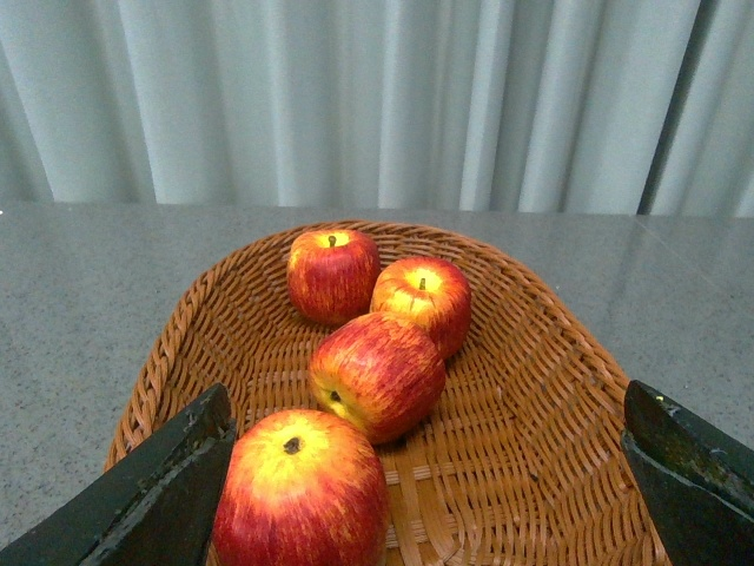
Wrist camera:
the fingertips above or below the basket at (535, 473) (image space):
above
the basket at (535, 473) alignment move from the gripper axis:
right: 75 millimetres, down: 138 millimetres
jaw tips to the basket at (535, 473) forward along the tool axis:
88 millimetres
